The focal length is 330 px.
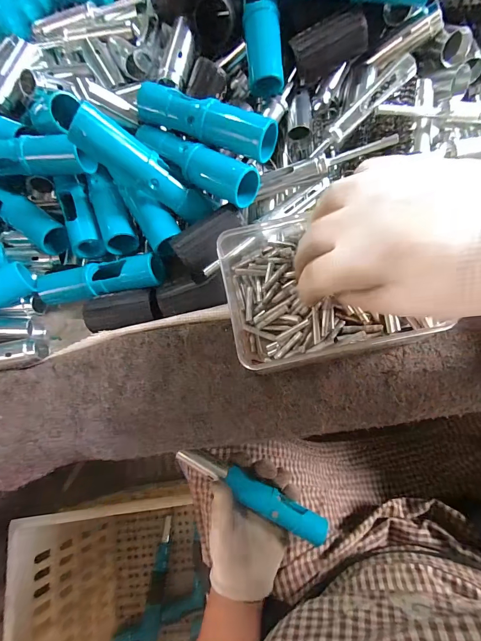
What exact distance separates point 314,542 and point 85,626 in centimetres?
65.0

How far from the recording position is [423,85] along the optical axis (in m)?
0.293

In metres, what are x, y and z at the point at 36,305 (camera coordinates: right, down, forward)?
(-0.195, -0.013, 0.320)

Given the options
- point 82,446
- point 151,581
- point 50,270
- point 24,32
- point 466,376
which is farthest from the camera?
point 151,581

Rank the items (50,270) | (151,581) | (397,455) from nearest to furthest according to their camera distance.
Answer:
(50,270) → (397,455) → (151,581)

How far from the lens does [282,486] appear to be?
0.345m

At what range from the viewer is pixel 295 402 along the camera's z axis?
26.0 centimetres

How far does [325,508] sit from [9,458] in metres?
0.351

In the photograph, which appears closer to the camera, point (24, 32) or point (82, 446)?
point (82, 446)

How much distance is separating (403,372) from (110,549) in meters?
0.838

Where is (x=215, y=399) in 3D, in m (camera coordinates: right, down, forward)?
(-0.020, 0.067, 0.268)

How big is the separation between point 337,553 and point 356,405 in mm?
225

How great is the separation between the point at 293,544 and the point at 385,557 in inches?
3.87

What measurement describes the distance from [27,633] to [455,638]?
0.671m

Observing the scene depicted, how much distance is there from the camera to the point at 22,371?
29.8cm

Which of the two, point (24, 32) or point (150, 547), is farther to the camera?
point (150, 547)

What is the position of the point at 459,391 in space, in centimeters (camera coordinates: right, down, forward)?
(16.9, 5.6, 24.7)

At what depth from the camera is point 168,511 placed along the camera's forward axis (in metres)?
0.759

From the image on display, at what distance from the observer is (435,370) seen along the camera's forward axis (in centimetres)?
24.4

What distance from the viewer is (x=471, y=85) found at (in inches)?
12.38

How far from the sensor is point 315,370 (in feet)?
0.841

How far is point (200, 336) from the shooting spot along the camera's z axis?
0.904 ft

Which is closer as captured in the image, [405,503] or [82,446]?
[82,446]
